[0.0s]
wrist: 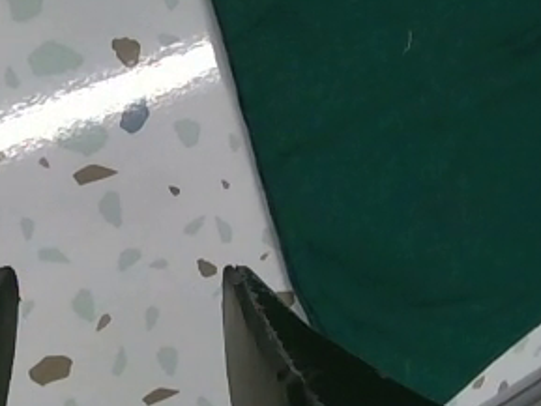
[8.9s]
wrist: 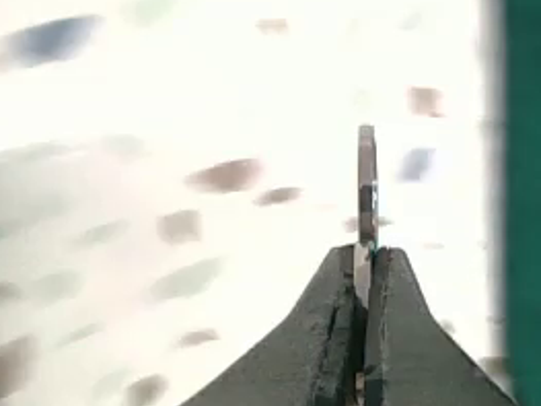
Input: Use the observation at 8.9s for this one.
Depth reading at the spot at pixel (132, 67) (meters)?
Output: Roughly 0.243 m
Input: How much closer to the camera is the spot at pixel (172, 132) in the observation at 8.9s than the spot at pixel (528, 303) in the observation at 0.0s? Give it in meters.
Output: 0.216 m
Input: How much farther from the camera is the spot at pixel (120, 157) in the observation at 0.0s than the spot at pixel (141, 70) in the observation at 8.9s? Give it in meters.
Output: 0.051 m
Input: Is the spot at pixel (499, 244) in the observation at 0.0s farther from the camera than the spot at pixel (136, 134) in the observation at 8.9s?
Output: Yes
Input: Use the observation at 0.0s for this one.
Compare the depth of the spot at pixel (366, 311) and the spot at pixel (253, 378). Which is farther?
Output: The spot at pixel (366, 311)
